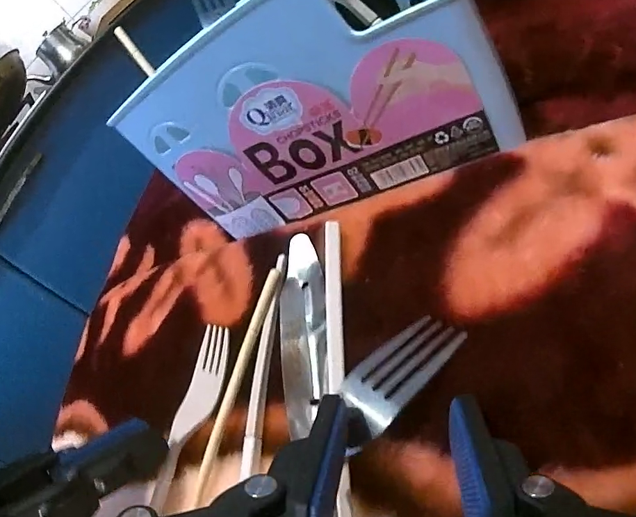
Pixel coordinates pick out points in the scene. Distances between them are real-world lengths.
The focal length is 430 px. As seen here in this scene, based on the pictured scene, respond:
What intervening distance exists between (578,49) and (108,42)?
650mm

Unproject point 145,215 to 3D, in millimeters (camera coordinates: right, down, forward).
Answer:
(-176, -46, 408)

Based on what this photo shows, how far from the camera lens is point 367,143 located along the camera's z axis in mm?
184

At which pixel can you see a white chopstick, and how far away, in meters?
(333, 303), 0.167 meters

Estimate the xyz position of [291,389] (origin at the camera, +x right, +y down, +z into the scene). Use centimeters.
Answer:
(-1.1, 4.9, 15.8)

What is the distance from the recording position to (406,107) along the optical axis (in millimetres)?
167

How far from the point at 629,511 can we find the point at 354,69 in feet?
0.572

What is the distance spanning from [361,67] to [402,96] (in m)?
0.021

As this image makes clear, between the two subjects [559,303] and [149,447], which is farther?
[149,447]

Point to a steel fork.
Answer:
[395,373]

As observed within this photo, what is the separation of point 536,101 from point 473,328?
0.140 m

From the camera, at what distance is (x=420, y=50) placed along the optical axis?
0.147 meters

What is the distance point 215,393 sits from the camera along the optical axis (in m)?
0.190

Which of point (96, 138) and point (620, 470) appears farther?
point (96, 138)

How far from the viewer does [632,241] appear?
0.109 m

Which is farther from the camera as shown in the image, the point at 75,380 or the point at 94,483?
the point at 75,380

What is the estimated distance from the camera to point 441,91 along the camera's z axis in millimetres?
159

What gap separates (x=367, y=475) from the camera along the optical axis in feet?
0.403

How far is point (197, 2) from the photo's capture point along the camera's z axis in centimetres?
19.7
